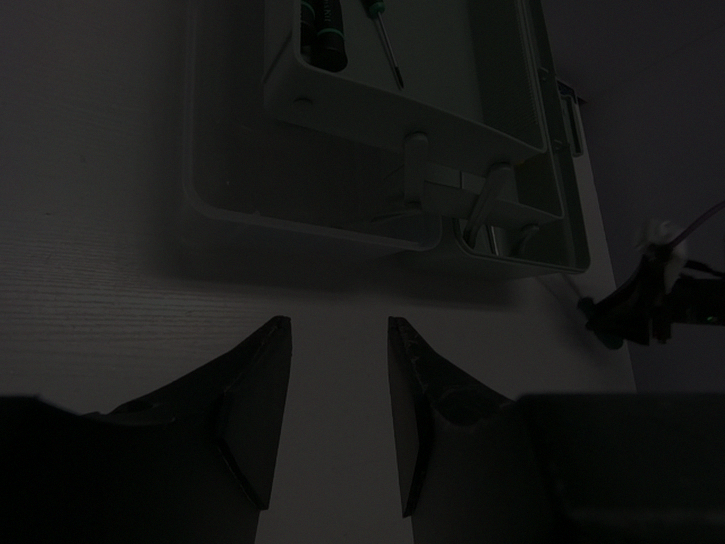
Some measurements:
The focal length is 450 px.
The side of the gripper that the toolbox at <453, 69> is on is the right.
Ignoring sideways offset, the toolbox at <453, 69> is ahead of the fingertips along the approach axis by 22.3 cm.
